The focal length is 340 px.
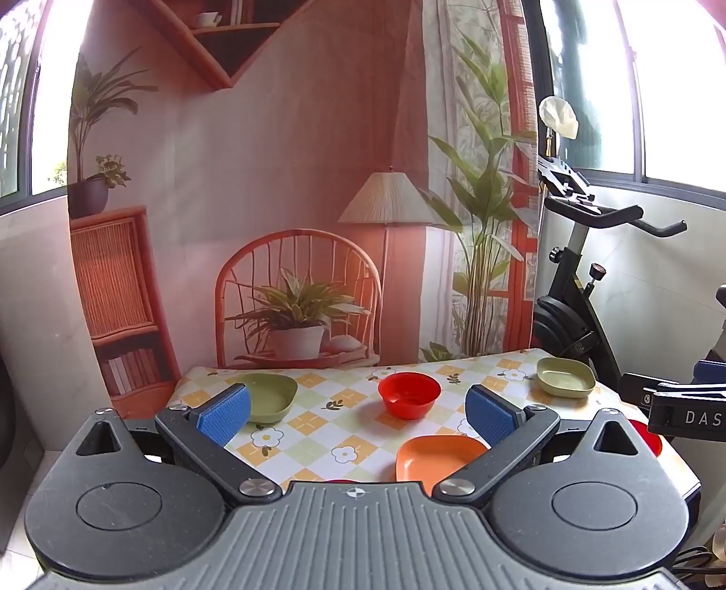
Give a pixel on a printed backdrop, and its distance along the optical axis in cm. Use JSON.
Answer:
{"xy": [295, 204], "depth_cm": 72.8}

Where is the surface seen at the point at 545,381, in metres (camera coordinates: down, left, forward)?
(0.174, -0.445, 0.697)

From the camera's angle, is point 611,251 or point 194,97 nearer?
point 194,97

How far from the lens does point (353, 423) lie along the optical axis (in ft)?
1.989

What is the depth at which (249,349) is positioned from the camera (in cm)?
84.7

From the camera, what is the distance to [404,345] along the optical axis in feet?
3.112

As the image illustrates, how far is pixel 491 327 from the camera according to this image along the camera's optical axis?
985 millimetres

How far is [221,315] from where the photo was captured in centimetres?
77.8

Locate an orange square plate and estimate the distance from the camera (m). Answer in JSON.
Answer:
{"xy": [435, 459], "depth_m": 0.498}

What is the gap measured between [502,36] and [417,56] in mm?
344

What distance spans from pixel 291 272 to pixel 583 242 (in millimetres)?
887

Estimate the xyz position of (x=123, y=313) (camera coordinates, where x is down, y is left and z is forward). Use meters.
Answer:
(0.015, 0.564, 0.683)

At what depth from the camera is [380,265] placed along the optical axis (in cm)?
84.4

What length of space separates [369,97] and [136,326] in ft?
2.576

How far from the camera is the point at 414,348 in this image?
959 millimetres

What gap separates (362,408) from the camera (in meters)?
0.649

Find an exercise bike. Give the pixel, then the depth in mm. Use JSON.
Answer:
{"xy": [566, 277], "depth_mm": 965}

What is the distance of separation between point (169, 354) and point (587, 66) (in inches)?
79.82

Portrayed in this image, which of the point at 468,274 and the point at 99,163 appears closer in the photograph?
the point at 99,163

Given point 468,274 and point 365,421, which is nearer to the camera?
point 365,421

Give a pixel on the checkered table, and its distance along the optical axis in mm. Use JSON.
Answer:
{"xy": [344, 427], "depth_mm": 596}

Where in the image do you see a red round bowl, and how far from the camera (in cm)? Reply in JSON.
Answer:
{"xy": [409, 395], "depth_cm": 66.4}
